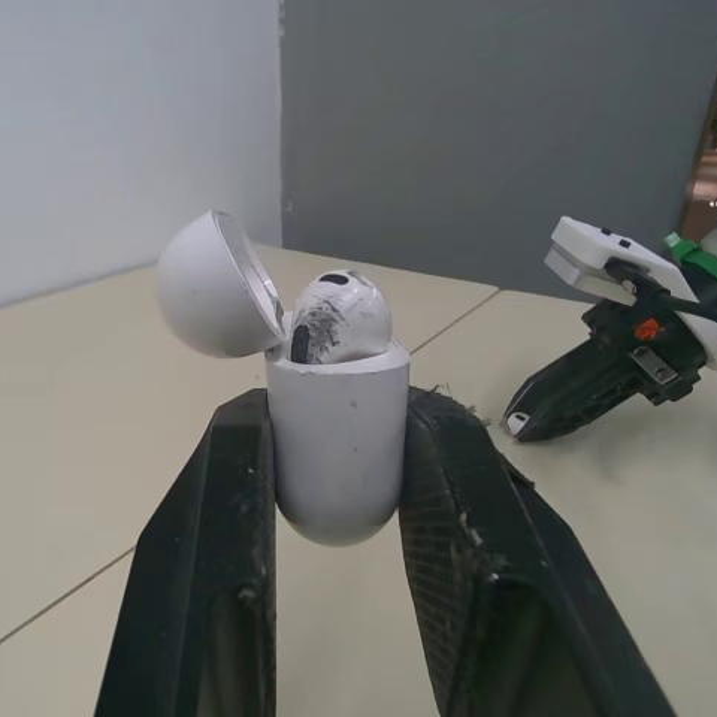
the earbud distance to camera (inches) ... 3
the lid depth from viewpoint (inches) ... 3
